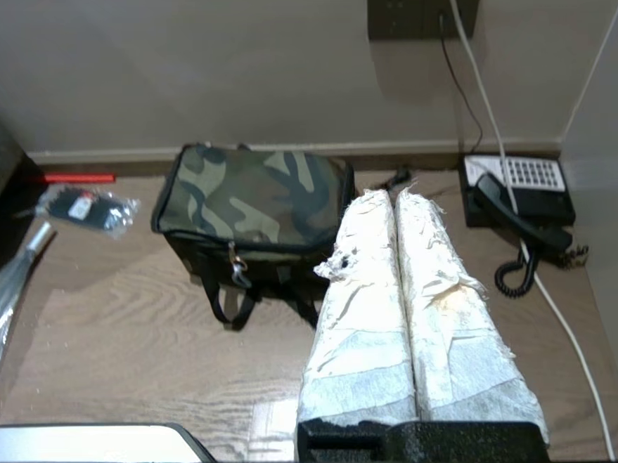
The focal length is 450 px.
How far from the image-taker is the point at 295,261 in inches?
28.97

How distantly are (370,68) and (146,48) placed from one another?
38.8 centimetres

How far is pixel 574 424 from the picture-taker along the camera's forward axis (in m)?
0.654

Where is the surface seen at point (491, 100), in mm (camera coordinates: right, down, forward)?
(347, -251, 829)

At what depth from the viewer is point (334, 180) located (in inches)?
30.27

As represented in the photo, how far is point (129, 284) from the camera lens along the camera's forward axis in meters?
0.913

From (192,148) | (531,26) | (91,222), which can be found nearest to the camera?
(531,26)

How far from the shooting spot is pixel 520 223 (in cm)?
79.9

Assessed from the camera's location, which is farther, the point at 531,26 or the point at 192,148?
the point at 192,148

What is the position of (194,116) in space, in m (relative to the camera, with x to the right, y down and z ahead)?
(-0.227, -0.229, 0.926)

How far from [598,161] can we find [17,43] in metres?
1.026

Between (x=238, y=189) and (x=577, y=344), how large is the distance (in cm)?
63.0

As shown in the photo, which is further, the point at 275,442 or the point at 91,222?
the point at 91,222

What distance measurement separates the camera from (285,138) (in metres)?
0.955

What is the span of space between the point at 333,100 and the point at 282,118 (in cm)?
11.4

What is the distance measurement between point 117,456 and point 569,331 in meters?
0.692

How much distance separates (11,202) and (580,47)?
1.187 meters

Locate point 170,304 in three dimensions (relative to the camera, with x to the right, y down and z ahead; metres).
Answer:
(-0.257, 0.137, 0.873)

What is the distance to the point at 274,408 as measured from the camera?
738mm

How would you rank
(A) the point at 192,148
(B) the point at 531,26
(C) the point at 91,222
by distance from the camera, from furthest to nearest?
(C) the point at 91,222, (A) the point at 192,148, (B) the point at 531,26

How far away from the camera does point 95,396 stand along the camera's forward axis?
0.789 meters

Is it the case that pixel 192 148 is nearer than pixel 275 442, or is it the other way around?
pixel 275 442

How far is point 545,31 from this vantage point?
705 millimetres
